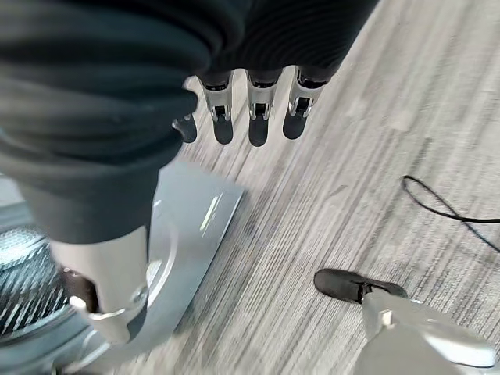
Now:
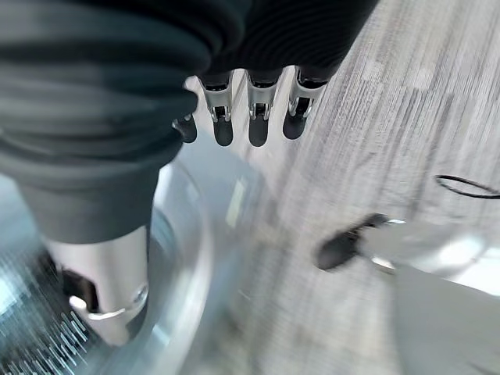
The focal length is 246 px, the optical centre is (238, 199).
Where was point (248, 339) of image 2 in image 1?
[218, 331]
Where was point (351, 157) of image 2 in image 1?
[325, 186]
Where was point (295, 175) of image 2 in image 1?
[275, 195]
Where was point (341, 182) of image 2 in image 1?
[313, 207]
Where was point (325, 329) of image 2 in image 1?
[281, 336]
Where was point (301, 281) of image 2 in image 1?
[267, 290]
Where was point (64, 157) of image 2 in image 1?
on the gripper
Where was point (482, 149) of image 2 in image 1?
[450, 195]
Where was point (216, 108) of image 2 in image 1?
on the gripper
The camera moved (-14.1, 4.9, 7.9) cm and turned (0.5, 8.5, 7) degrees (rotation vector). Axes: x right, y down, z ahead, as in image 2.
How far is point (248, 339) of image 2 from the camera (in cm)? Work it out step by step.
In image 1: (218, 331)
Lens distortion: small
With the camera's turn undone = (218, 331) rotated by (-0.5, -8.5, -7) degrees = (197, 340)
Parallax in x = 197 - 248 = -51 px
Pixels from centre = 197 - 238 = -41 px
Depth = (focal length * move right - pixels from centre * move ahead) / parallax = (246 * (-14.1) - (-41) * 7.9) / (-51) = (-3468.6 - (-323.9)) / (-51) = -3144.7 / (-51) = 61.7 cm
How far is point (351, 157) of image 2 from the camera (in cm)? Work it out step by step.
In image 1: (325, 186)
Lens distortion: small
With the camera's turn undone = (325, 186) rotated by (-0.5, -8.5, -7) degrees = (284, 181)
Parallax in x = 284 - 351 = -67 px
Pixels from centre = 284 - 238 = 46 px
Depth = (focal length * move right - pixels from centre * move ahead) / parallax = (246 * (-14.1) - 46 * 7.9) / (-67) = (-3468.6 - 363.4) / (-67) = -3832 / (-67) = 57.2 cm
